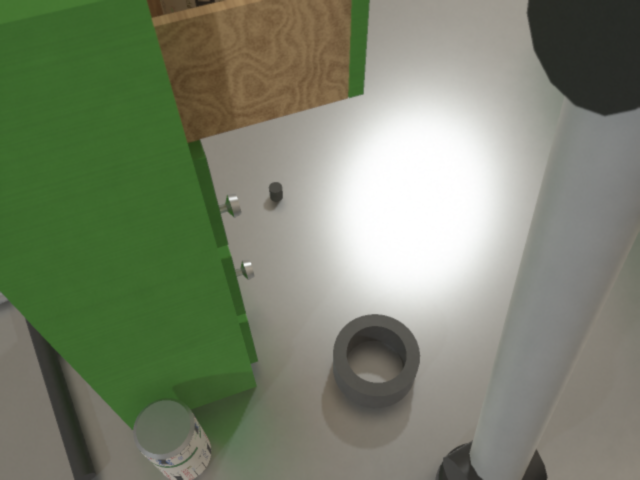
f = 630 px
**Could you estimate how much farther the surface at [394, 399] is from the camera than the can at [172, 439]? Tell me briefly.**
123 mm farther.

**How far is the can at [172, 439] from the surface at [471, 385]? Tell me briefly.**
Best guess: 387 mm.

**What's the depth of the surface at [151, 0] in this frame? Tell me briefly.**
538 mm or so.

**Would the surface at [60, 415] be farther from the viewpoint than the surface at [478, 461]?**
Yep

